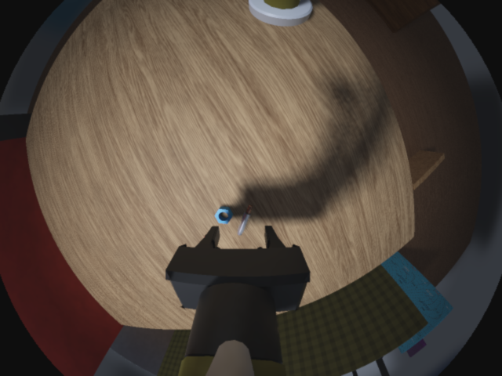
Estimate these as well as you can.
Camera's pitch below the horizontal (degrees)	76°
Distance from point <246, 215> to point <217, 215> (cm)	3.6 cm
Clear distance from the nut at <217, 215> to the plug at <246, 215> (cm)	1.2 cm
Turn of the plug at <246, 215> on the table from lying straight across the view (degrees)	69°
